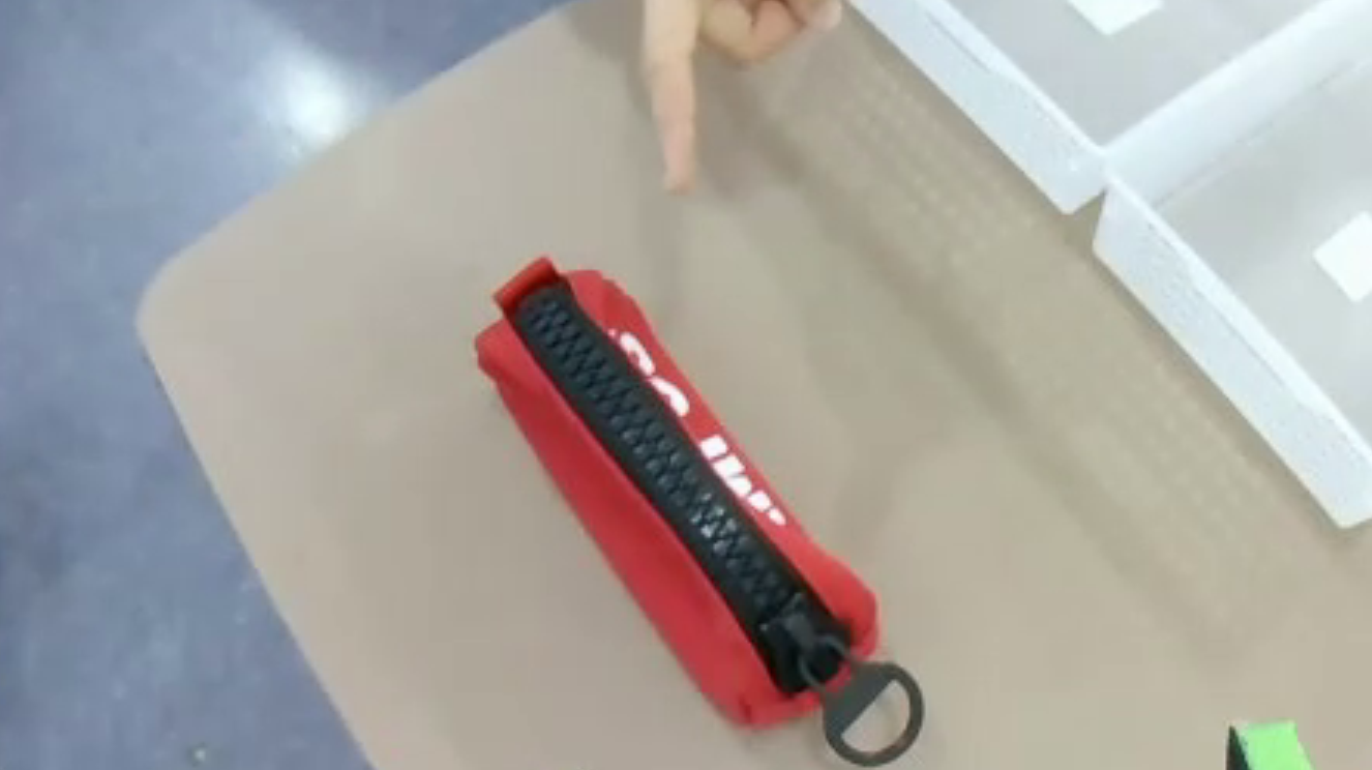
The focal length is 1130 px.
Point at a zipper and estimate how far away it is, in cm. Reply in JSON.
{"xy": [783, 616], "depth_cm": 40.4}
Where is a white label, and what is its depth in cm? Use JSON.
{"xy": [1115, 1], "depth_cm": 61.8}
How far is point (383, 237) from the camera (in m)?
0.555
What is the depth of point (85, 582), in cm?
141.6
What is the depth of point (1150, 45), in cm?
60.9
